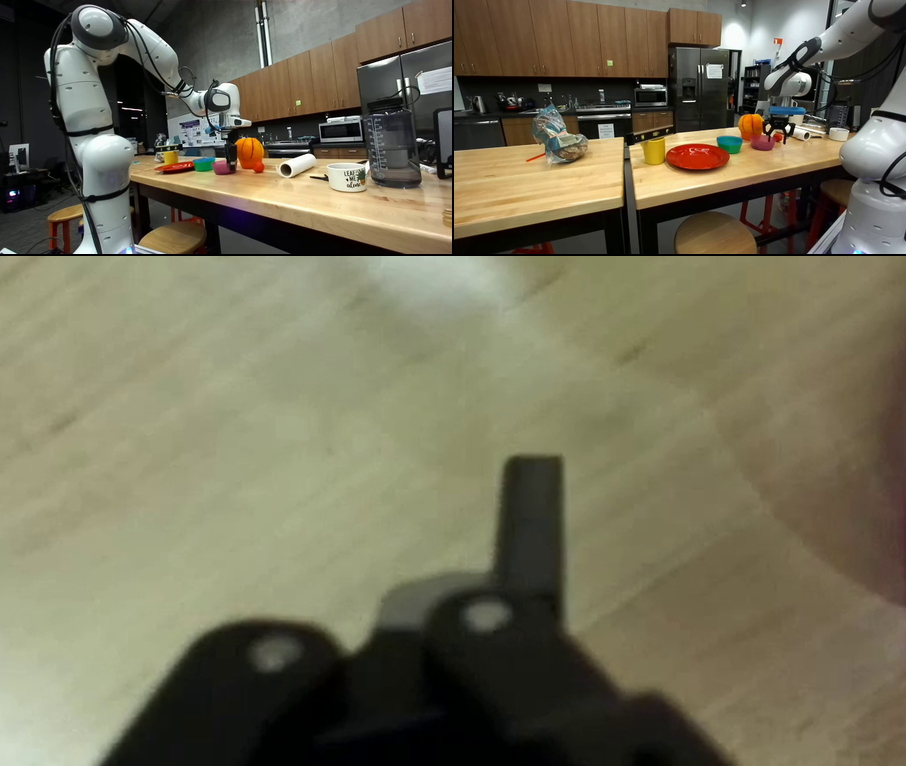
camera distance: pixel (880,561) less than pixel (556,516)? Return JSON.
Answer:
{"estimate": false}
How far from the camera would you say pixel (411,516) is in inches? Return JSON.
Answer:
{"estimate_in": 7.4}
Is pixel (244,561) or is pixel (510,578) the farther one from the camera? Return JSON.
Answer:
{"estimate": "pixel (244,561)"}
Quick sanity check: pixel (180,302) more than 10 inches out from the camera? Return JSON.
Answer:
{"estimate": false}
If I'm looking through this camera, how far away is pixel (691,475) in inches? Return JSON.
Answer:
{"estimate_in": 7.2}
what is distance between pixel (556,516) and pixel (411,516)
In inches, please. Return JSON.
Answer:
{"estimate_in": 1.9}
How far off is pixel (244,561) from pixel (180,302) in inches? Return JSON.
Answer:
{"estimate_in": 1.5}
